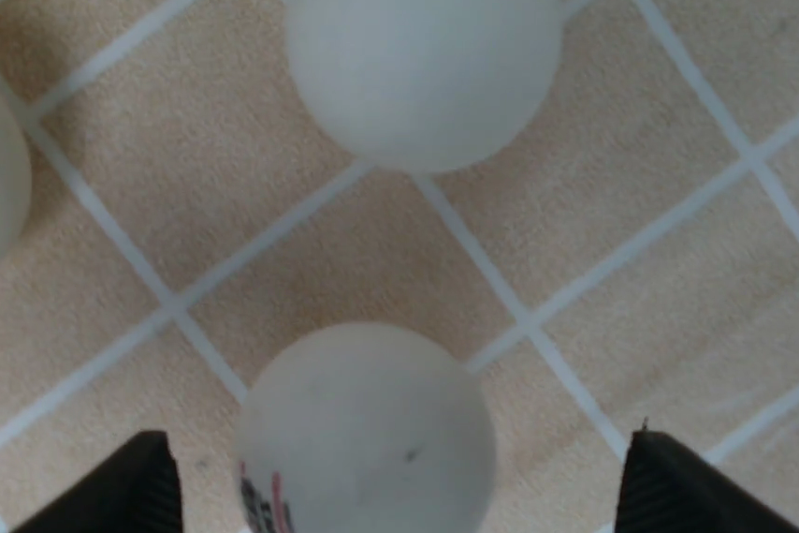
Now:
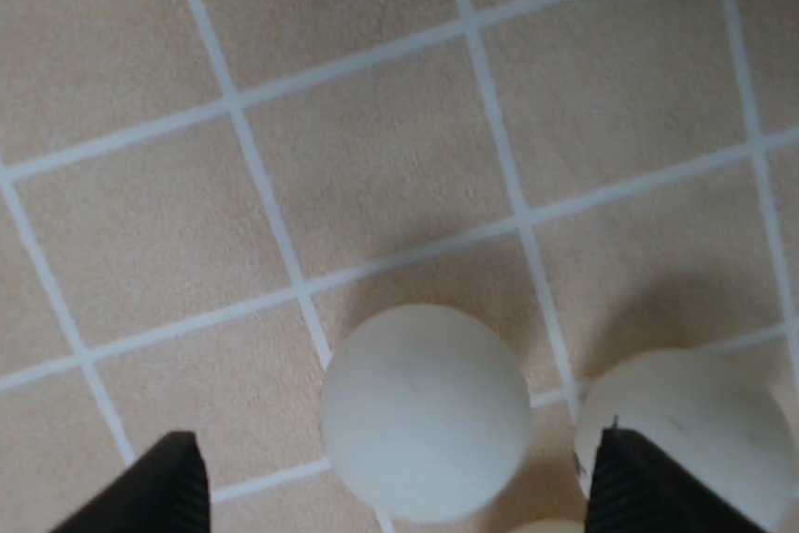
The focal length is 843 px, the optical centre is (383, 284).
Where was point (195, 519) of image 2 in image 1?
on the gripper
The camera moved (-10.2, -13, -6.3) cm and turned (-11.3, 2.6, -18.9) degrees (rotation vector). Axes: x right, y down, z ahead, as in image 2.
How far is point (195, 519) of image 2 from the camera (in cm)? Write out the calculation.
In image 1: it moves with the camera, so can't triangulate
Depth by eye ≈ 11.0 cm
